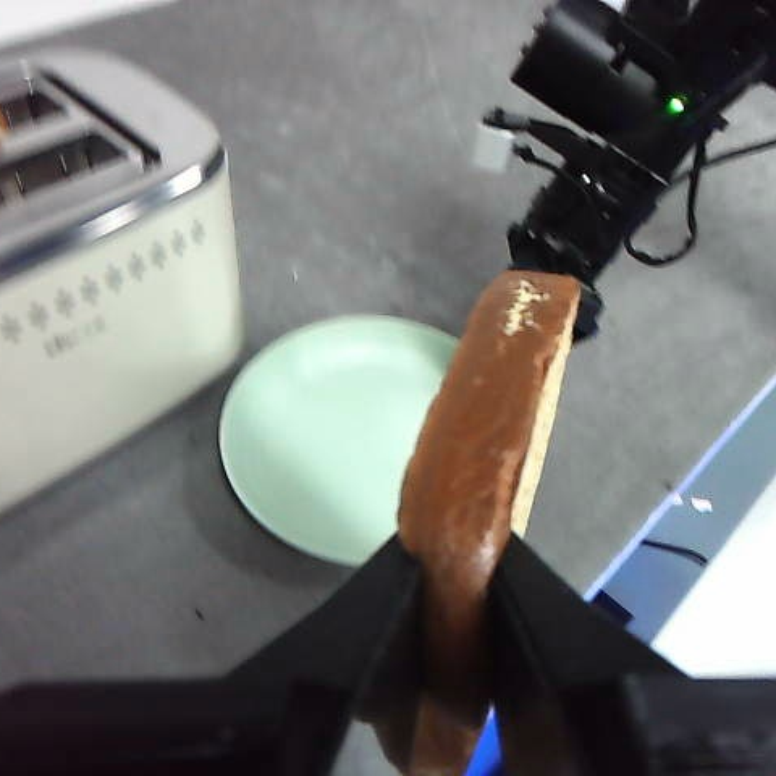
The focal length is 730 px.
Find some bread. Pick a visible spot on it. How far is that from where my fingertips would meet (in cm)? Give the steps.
Where the fingertips would meet: at (453, 537), depth ≈ 13.3 cm
Bread: at (476, 464), depth ≈ 10.4 cm
Forward = object depth − fingertip depth = 10.4 − 13.3 = -2.9 cm
Right of the fingertips ≈ 0.3 cm
Down from the fingertips ≈ -1.6 cm
Distance = √(forward² + right² + down²) = √((-2.9)² + 0.3² + (-1.6)²) = 3.3 cm
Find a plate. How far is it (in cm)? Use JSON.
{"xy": [324, 411], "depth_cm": 51.4}
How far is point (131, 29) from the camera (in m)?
0.762
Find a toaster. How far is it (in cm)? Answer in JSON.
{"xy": [83, 283], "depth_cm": 35.8}
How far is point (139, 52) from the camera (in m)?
0.740
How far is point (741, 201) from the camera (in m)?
0.752
